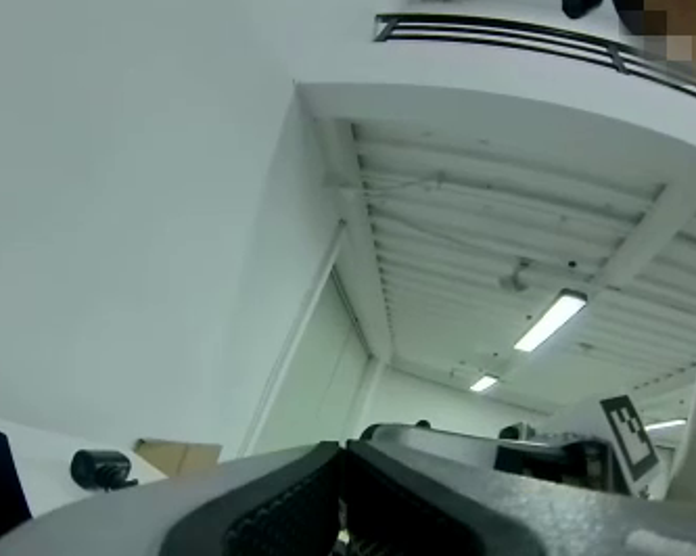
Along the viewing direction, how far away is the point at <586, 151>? From where the picture was taken, the point at <586, 151> is about 118.3 cm away.
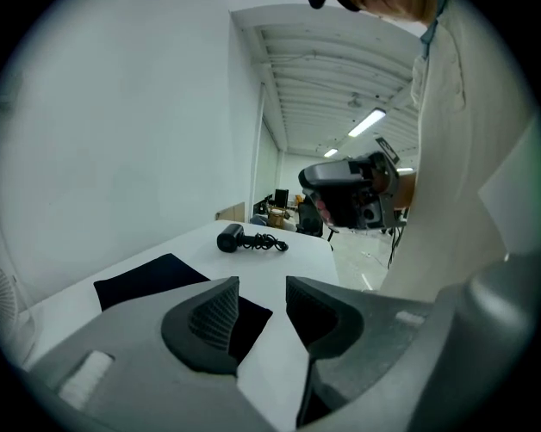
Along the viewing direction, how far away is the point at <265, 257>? From where the picture was taken, the point at <265, 257> is about 40.8 cm away.
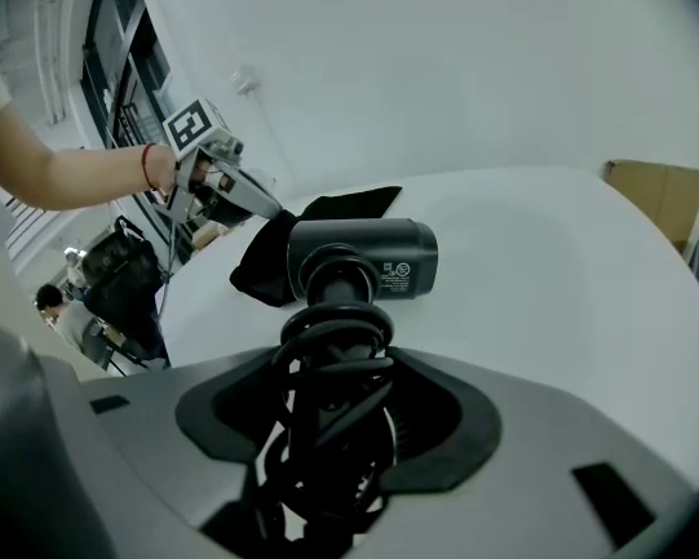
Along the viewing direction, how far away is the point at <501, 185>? From where the picture was taken, the point at <501, 185> is about 26.7 cm away.
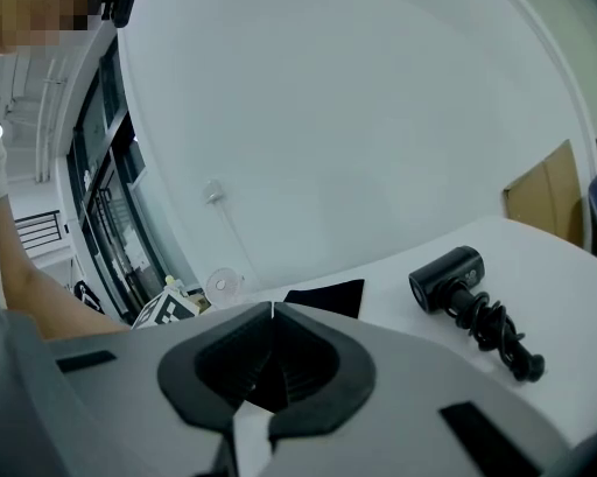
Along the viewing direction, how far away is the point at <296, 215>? From where the picture was taken, the point at <296, 215> is about 66.8 cm away.
